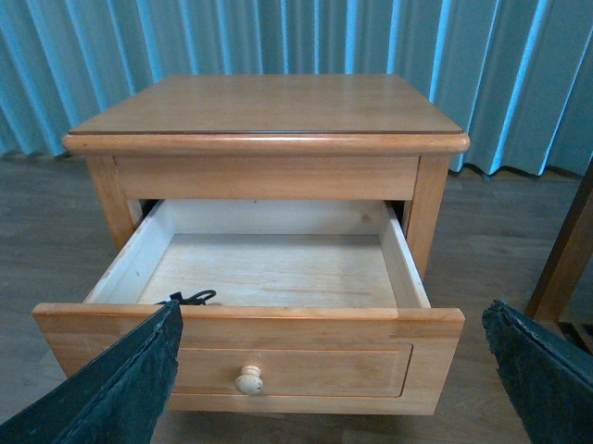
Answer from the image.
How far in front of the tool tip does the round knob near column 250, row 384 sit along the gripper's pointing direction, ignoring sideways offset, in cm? 13.7
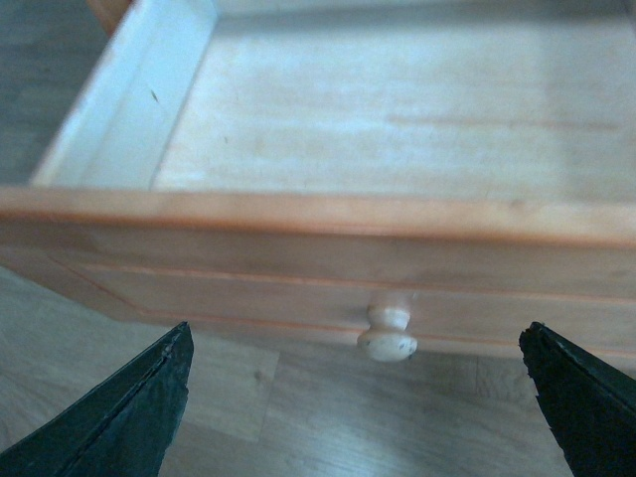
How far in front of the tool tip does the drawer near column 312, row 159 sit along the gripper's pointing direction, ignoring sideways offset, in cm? 18.7
